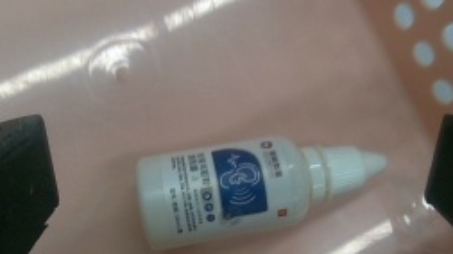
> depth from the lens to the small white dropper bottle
Maybe 0.117 metres.
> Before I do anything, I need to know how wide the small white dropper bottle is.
About 0.028 metres, judging by the image.
